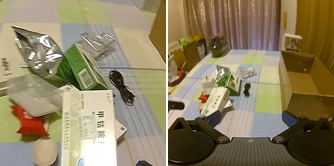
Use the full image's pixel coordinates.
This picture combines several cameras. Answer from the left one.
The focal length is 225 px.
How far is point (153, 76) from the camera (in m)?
0.466
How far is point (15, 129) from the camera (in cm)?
33.8
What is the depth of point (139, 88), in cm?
43.2
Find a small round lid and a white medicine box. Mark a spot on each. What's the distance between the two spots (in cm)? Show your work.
Small round lid: at (45, 154), depth: about 29.3 cm
White medicine box: at (89, 136), depth: about 29.0 cm
Difference in the image plane: about 6.3 cm
Depth difference = 29.3 - 29.0 = 0.3 cm
Total distance = sqrt(difference in the image plane^2 + depth difference^2) = sqrt(6.3^2 + 0.3^2) = 6.3 cm
